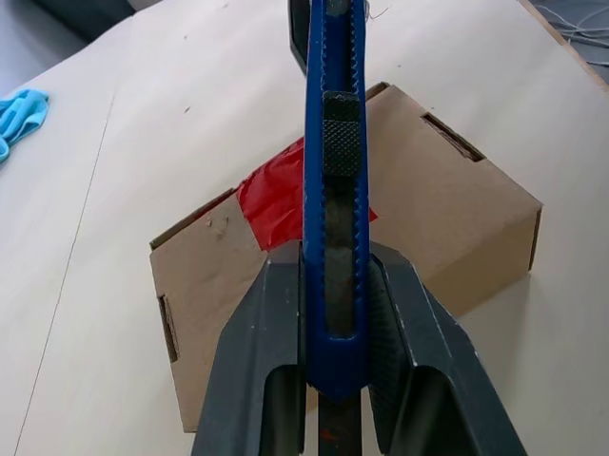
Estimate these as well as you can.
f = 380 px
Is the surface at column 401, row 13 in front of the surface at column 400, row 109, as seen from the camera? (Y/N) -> N
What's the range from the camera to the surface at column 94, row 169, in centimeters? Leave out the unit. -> 46.9
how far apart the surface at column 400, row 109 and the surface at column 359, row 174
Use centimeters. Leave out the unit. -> 11.3
